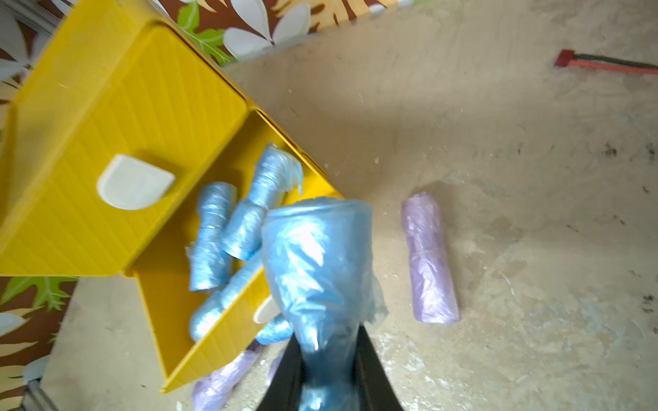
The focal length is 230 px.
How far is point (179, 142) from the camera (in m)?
0.167
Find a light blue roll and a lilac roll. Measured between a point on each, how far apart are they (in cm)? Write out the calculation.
Light blue roll: pixel (211, 263), depth ≈ 21.5 cm
Lilac roll: pixel (433, 288), depth ≈ 20.3 cm
Difference in the image plane ≈ 20.2 cm
Depth difference = 21.5 - 20.3 = 1.2 cm
Straight-line distance = √(difference in the image plane² + depth difference²) = √(20.2² + 1.2²) = 20.2 cm
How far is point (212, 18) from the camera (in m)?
0.455
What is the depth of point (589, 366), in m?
0.174
